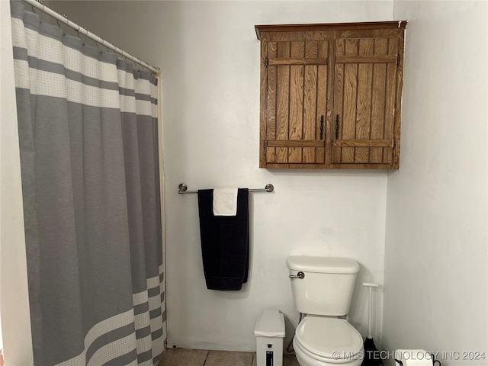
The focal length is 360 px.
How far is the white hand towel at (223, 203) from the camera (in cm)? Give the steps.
Edge pixels: (225, 187), (225, 216)
Actual span ≈ 18.9 cm
Apparent span = 216 − 187 = 29 px
Distance = focal length × actual span / apparent span = 360 × 18.9 / 29 = 234.6 cm
